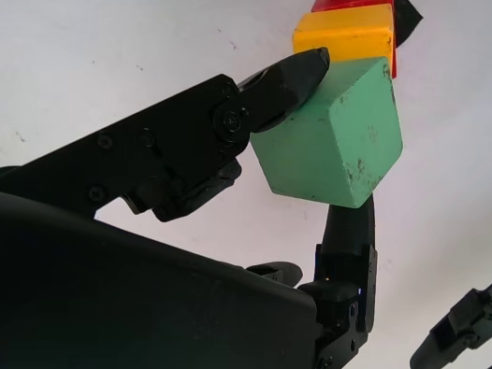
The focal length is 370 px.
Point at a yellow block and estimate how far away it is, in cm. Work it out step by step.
Position in the image: (355, 33)
Opposite edges: (298, 25), (392, 36)
Span in pixels = sqrt((392 - 298)^2 + (36 - 25)^2) = 95 px
Physical span: about 4.7 cm
Distance from the camera = focal length * physical span / span in pixels = 370 * 4.7 / 95 = 18.3 cm
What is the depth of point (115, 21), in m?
0.29
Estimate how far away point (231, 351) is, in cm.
7.1
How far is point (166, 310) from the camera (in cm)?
6.1
